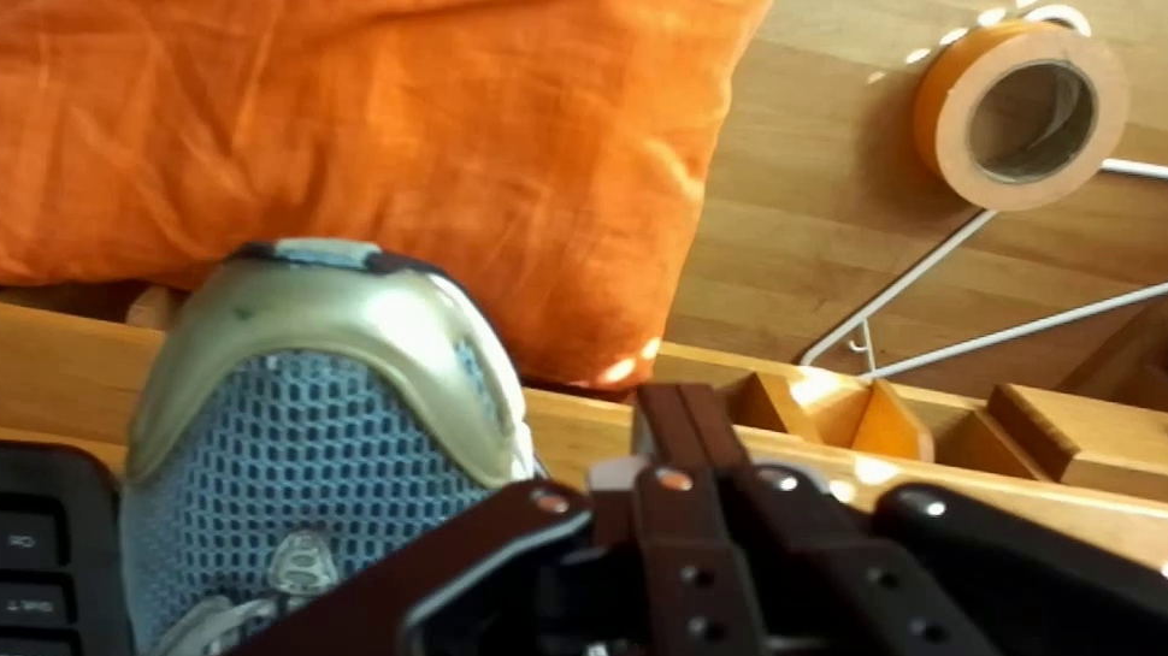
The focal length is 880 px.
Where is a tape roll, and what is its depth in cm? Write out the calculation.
Location: (1028, 176)
Opposite edges: (1021, 21), (1021, 210)
Span in the image = 210 − 21 = 189 px
Actual span ≈ 12.3 cm
Depth = focal length × actual span / span in the image = 880 × 12.3 / 189 = 57.3 cm
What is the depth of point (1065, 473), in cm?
47.0
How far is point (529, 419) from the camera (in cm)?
29.8
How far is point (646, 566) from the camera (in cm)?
10.1
